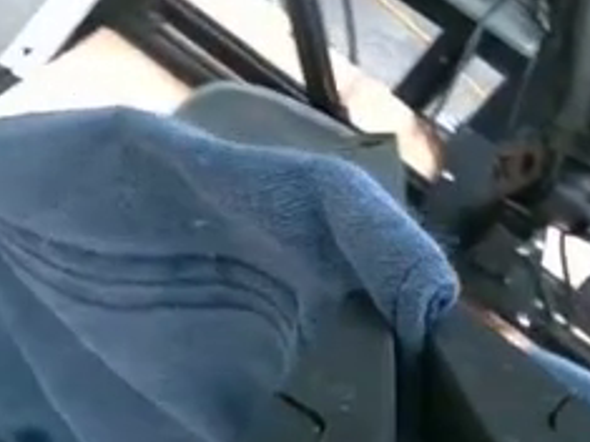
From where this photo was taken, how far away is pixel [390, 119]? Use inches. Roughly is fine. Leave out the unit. 31
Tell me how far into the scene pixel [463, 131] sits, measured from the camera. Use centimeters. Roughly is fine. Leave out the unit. 79
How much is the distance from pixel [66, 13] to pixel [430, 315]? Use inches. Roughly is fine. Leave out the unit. 22
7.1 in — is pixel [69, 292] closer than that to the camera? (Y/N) Y
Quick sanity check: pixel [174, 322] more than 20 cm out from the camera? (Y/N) N
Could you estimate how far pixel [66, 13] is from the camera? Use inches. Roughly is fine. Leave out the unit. 23
